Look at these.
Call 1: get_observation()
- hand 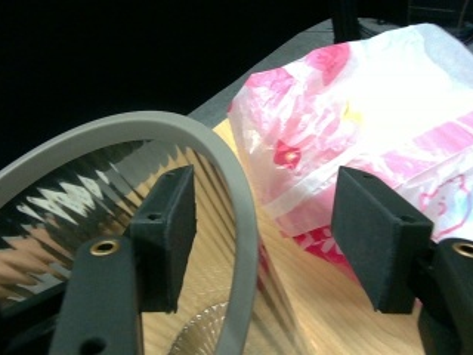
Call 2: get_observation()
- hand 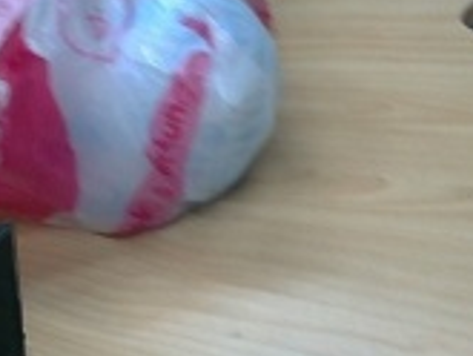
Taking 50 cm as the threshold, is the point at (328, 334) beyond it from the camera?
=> no
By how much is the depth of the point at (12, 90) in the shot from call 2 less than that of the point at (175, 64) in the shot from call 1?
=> 97.4 cm
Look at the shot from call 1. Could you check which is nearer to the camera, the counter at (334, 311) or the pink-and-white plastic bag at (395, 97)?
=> the pink-and-white plastic bag
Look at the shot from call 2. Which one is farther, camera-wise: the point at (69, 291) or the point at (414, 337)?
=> the point at (69, 291)
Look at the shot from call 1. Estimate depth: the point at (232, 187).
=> 12.4 cm
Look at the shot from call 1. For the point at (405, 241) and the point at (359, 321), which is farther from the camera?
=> the point at (359, 321)
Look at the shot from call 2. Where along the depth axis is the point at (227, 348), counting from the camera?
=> 29.3 cm
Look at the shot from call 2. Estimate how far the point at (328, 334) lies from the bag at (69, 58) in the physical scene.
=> 18.2 cm
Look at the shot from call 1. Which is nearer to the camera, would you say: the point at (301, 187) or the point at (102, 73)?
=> the point at (301, 187)
